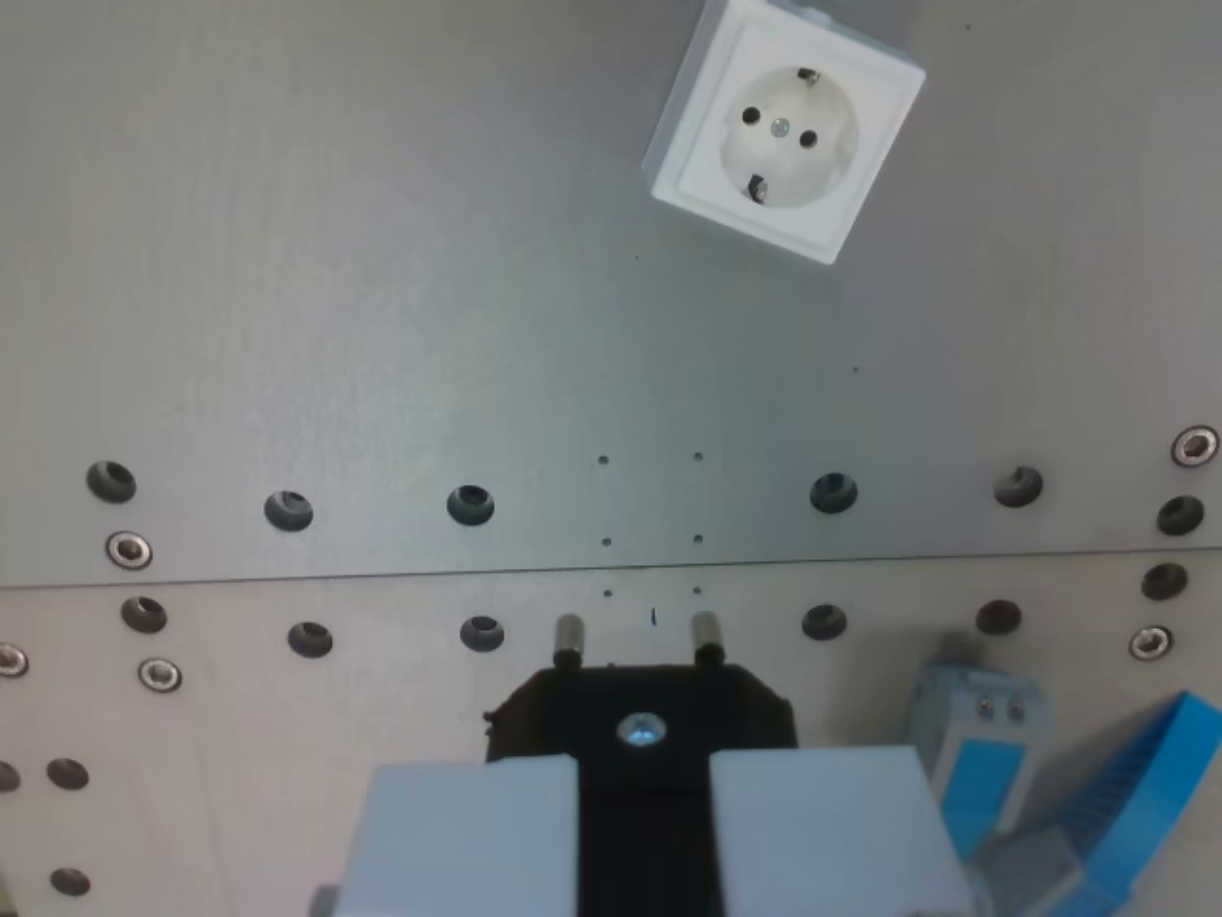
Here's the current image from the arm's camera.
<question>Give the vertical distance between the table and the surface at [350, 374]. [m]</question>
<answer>0.000</answer>
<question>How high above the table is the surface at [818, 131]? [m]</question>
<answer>0.035</answer>
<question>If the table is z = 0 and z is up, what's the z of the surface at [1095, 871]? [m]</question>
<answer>0.035</answer>
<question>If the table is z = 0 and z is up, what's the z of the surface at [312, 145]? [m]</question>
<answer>0.000</answer>
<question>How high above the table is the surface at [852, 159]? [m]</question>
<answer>0.050</answer>
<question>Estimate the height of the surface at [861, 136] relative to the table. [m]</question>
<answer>0.051</answer>
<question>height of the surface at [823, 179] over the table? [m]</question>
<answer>0.044</answer>
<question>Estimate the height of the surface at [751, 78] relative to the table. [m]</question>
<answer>0.050</answer>
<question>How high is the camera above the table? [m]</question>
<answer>0.392</answer>
